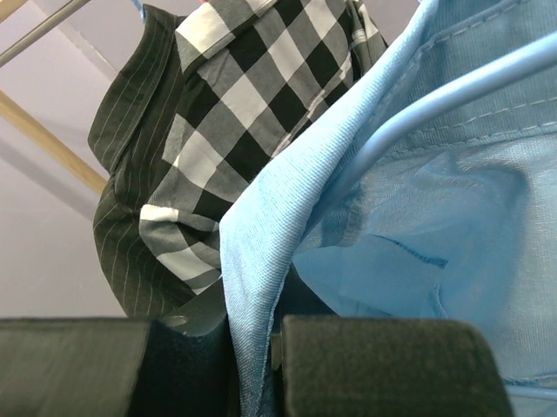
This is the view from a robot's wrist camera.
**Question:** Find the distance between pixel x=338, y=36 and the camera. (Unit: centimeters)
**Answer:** I'd estimate 41.8 centimeters.

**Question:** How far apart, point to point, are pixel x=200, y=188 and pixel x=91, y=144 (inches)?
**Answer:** Around 4.1 inches, point to point.

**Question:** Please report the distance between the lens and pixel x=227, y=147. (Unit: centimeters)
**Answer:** 33.2 centimeters, roughly.

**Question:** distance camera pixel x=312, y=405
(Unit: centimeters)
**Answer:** Depth: 2.9 centimeters.

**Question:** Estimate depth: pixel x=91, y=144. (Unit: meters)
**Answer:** 0.307 meters, roughly.

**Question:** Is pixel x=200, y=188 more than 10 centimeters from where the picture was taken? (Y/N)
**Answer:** Y

